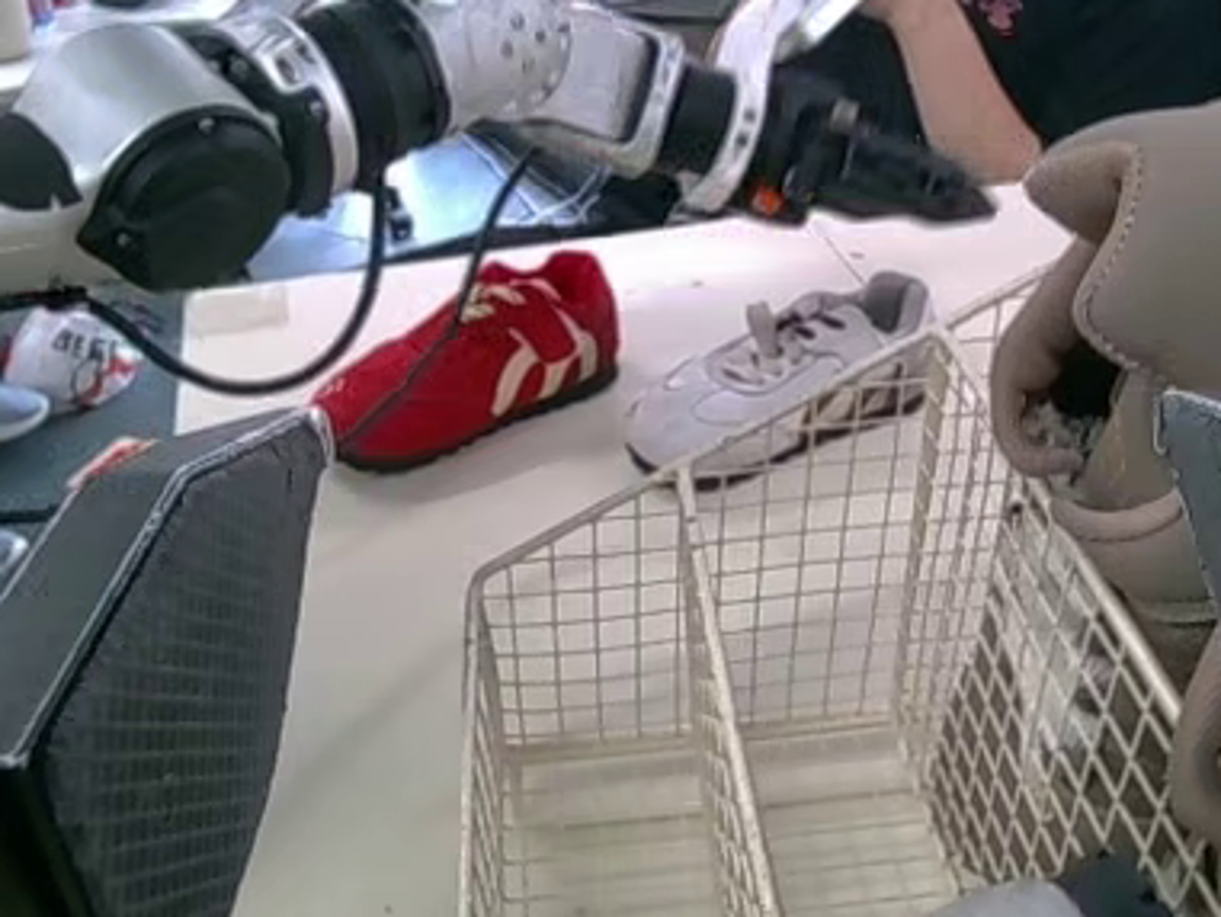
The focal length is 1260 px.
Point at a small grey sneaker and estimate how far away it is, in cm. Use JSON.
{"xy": [796, 360], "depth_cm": 57.5}
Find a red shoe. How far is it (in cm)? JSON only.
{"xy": [530, 351], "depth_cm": 59.9}
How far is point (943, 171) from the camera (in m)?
0.53
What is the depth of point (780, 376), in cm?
57.4
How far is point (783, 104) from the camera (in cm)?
50.6
